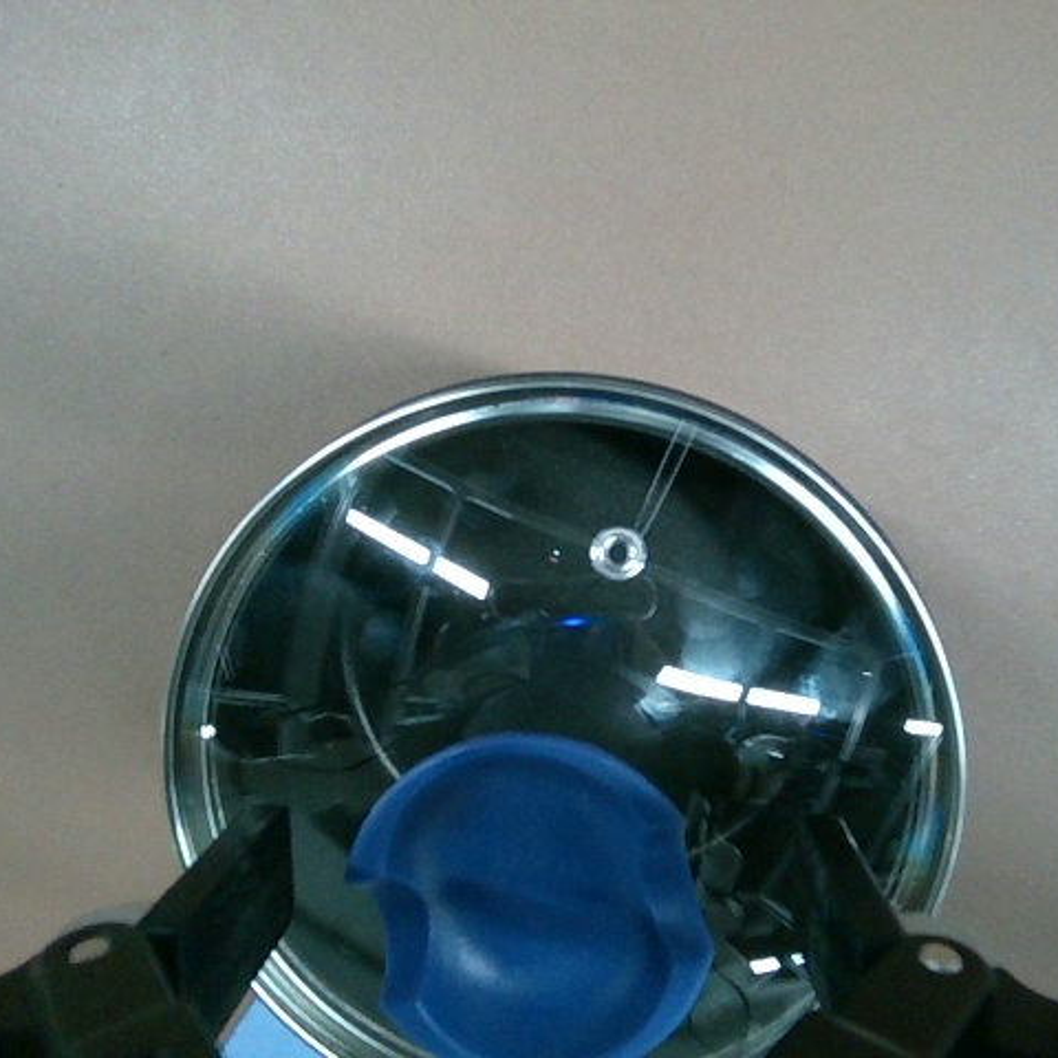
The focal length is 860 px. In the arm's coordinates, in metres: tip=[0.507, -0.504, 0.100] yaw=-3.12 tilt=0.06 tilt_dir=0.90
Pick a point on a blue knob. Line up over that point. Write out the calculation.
Blue knob: at (532, 895)
Where the gripper would land: (544, 861)
Gap right in the image: about 0.001 m
Gap up in the image: about 0.009 m (measured in the arm's xy plane; from this camera angle, the point appears below the landing spot)
Image right, in the arm's axes = (cos(yaw), sin(yaw)) = (cos(-3.12), sin(-3.12)) = (-1.000, -0.022)
Image up, in the arm's axes = (-sin(yaw), cos(yaw)) = (0.022, -1.000)
Move = gap right * image right + gap up * image up = 0.001 * (-1.000, -0.022) + 0.009 * (0.022, -1.000) = (-0.001, -0.009) m
New position = tip + move = (0.507, -0.504) + (-0.001, -0.009) = (0.506, -0.513) m
Length of the move = sqrt((-0.001)^2 + (-0.009)^2) = 0.009 m
Lined up before the move (within 0.02 m)? 0.009 < 0.02, so yes
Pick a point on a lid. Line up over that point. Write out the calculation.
Lid: at (547, 596)
Where the gripper would land: (544, 861)
Gap right in the image: about -0.003 m
Gap up in the image: about 0.042 m
Image right, in the arm's axes = (cos(yaw), sin(yaw)) = (cos(-3.12), sin(-3.12)) = (-1.000, -0.022)
Image up, in the arm's axes = (-sin(yaw), cos(yaw)) = (0.022, -1.000)
Move = gap right * image right + gap up * image up = -0.003 * (-1.000, -0.022) + 0.042 * (0.022, -1.000) = (0.004, -0.042) m
New position = tip + move = (0.507, -0.504) + (0.004, -0.042) = (0.511, -0.546) m
Length of the move = sqrt(0.004^2 + (-0.042)^2) = 0.042 m
Lined up before the move (within 0.02 m)? 0.042 >= 0.02, so no
